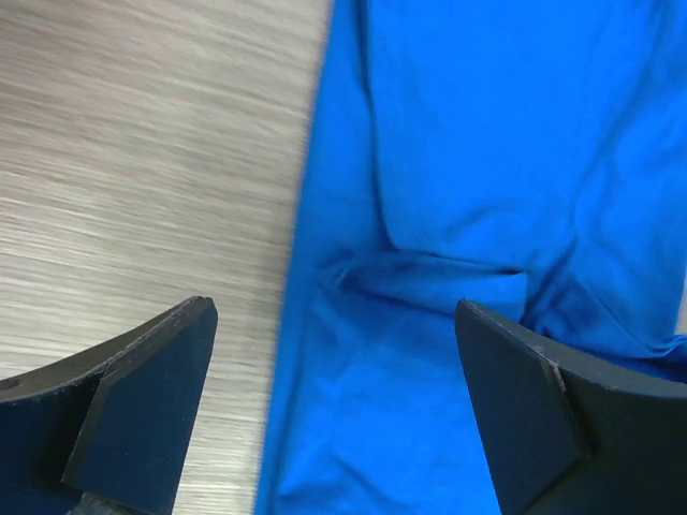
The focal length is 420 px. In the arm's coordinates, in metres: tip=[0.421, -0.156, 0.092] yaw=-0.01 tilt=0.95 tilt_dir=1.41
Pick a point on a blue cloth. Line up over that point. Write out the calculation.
Blue cloth: pixel (497, 161)
Where the gripper would land: (308, 303)
Error right in the picture ≈ 0.103 m
Error up in the picture ≈ 0.078 m
Picture right, in the arm's axes = (cos(yaw), sin(yaw)) = (cos(-0.01), sin(-0.01)) = (1.000, -0.010)
Picture up, in the arm's axes = (-sin(yaw), cos(yaw)) = (0.010, 1.000)
Move = error right × picture right + error up × picture up = 0.103 × (1.000, -0.010) + 0.078 × (0.010, 1.000) = (0.104, 0.077) m
Goal = tip + move = (0.421, -0.156) + (0.104, 0.077) = (0.525, -0.079) m
Length of the move = √(0.104² + 0.077²) = 0.129 m
Lined up before moving (within 0.02 m)? 0.129 ≥ 0.02, so no
